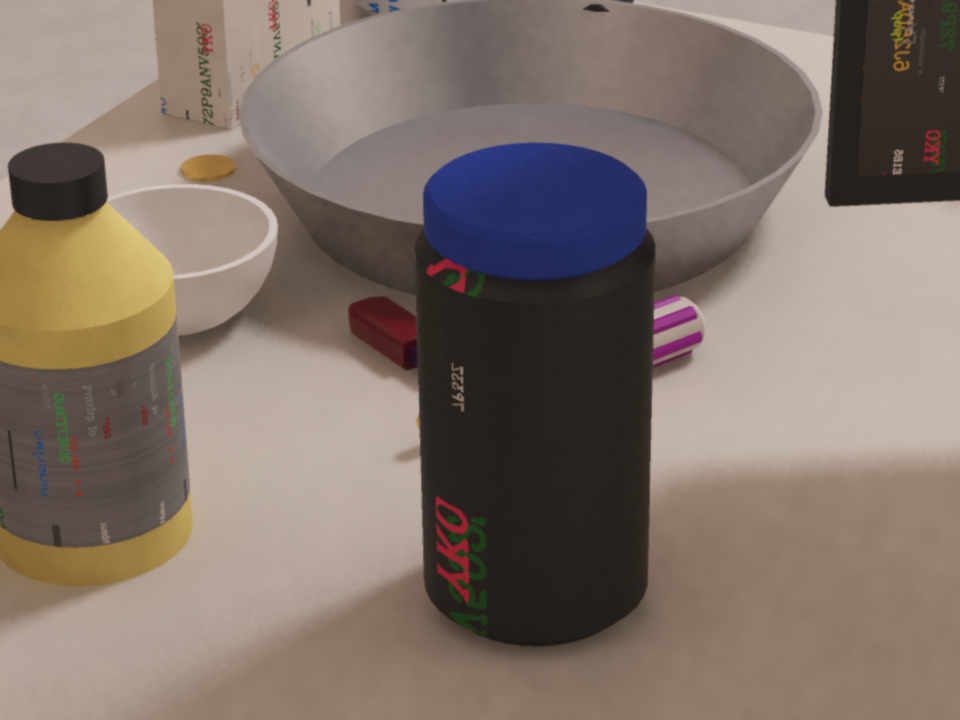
For my depth test, please say which of the pan at [529, 86] and the plug at [386, 329] is the farther object. the pan
For my depth test, please say which of the coin at [208, 167] and the jar at [535, 391] is the farther object. the coin
For my depth test, please say which of the spot at pixel [335, 121] and the spot at pixel [121, 576] is the farther object. the spot at pixel [335, 121]
For my depth test, please say which of the spot at pixel [385, 254] and the spot at pixel [521, 488] is the farther object. the spot at pixel [385, 254]
